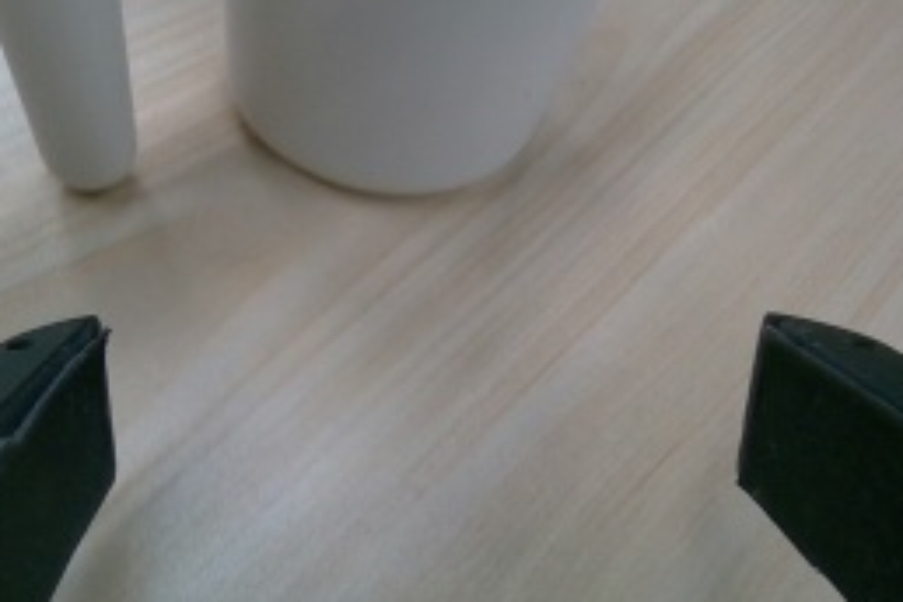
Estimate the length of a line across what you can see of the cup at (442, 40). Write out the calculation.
True size ≈ 6.4 cm
Endpoints: (229, 40), (579, 40)
Size in pixels = 579 - 229 = 350 px
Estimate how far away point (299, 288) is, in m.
0.14
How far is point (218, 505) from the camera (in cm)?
11.8
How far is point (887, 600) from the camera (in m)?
0.07
